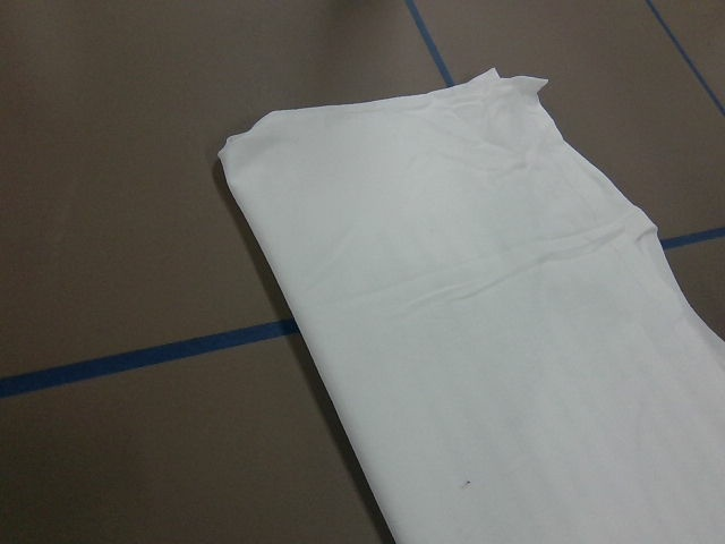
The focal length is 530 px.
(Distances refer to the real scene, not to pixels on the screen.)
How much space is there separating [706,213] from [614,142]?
4.65 inches

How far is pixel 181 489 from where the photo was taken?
0.878 feet

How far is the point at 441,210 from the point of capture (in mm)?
409

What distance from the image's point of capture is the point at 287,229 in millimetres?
354

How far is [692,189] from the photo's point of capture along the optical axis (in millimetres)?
543

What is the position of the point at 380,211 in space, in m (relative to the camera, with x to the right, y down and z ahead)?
(0.012, -0.047, 0.388)

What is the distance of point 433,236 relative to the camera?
0.394m

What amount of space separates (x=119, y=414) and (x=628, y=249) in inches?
16.22

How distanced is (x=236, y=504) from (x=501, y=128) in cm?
37.8

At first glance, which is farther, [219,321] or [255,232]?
[255,232]

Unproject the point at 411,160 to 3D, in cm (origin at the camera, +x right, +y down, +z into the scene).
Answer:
(3.9, -9.1, 42.0)

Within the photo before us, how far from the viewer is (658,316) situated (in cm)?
43.1

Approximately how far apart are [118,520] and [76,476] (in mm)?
30

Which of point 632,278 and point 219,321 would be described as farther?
point 632,278

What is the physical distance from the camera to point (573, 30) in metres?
0.603

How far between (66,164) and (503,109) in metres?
0.367

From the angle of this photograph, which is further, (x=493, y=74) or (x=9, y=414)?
(x=493, y=74)

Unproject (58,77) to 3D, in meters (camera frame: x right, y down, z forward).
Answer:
(-0.202, -0.131, 0.347)

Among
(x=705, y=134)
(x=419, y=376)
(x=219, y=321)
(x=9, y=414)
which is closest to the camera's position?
(x=9, y=414)

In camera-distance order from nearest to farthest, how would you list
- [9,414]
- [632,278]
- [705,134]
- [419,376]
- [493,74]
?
[9,414] < [419,376] < [632,278] < [493,74] < [705,134]

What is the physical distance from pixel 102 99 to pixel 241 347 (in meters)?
0.195

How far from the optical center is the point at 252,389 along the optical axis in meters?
0.301

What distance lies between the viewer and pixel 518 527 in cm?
31.6
